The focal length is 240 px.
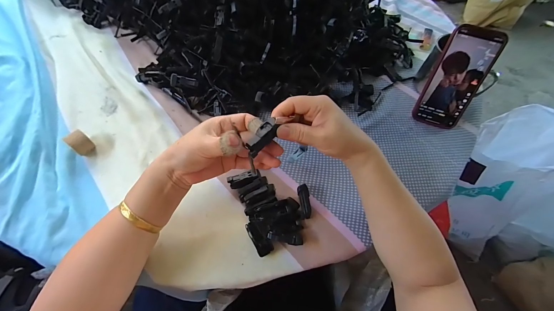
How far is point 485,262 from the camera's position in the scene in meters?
1.079

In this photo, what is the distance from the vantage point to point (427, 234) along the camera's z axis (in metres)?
0.290

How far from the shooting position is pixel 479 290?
1.040 metres

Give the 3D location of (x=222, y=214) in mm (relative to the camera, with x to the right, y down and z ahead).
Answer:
(-77, 83, 344)

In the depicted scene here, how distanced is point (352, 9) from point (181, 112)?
14.29 inches

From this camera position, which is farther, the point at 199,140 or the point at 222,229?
the point at 222,229

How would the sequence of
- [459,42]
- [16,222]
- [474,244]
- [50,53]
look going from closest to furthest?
[16,222]
[459,42]
[50,53]
[474,244]

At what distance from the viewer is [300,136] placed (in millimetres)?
267

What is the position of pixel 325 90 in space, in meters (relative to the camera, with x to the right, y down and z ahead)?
(0.088, -0.118, 0.442)

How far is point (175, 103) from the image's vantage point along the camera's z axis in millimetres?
434

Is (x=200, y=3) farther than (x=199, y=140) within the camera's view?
Yes

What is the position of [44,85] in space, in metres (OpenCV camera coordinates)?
(-0.423, -0.128, 0.445)

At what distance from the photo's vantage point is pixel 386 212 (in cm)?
30.8

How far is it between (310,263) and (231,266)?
102mm

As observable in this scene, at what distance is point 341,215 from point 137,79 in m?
0.423

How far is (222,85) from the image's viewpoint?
42.1 cm

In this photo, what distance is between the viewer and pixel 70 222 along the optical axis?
325mm

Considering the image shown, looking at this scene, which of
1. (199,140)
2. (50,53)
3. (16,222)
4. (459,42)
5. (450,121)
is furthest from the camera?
(50,53)

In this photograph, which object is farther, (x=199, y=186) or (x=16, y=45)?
(x=16, y=45)

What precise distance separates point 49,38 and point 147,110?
0.310 metres

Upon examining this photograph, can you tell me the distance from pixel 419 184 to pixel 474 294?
1.061 m

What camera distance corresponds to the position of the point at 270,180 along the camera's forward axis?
36.6 cm

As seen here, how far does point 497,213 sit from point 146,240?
3.586 feet
